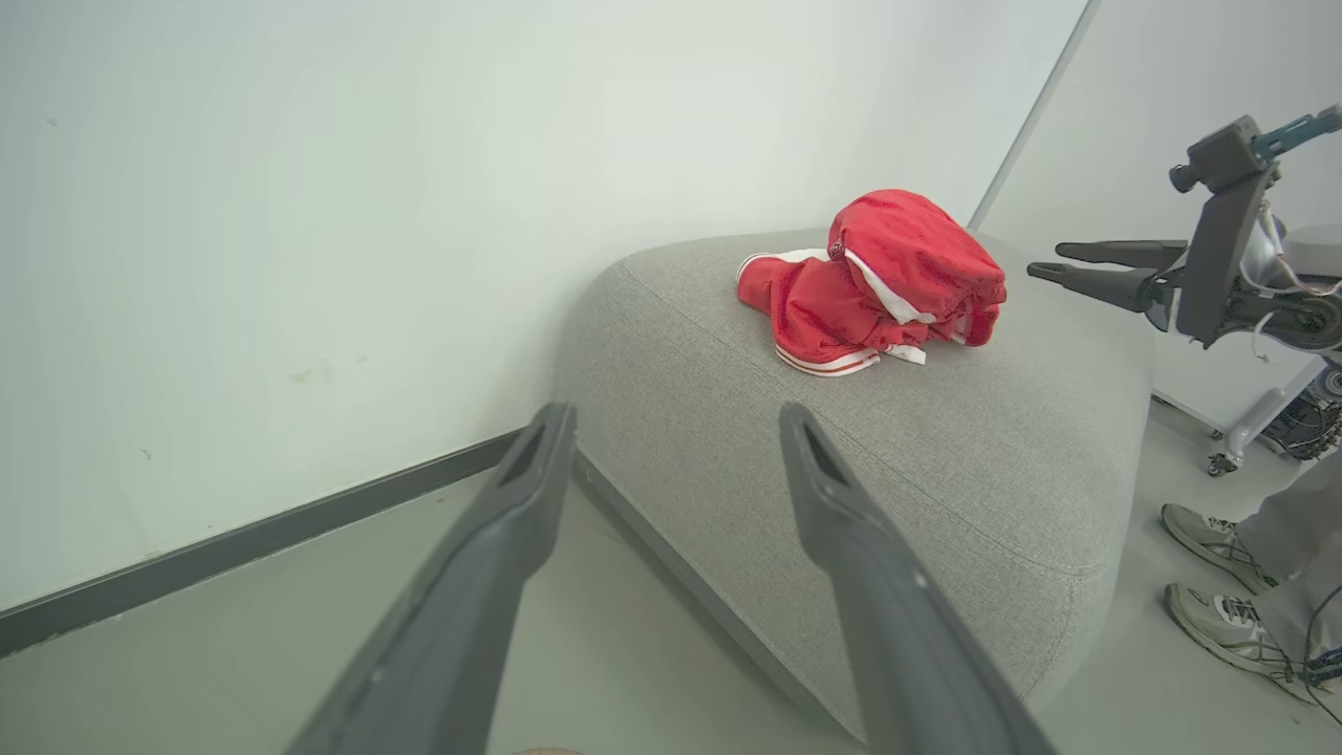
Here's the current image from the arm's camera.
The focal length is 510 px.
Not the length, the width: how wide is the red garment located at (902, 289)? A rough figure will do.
7 inches
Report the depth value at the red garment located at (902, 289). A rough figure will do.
15 inches
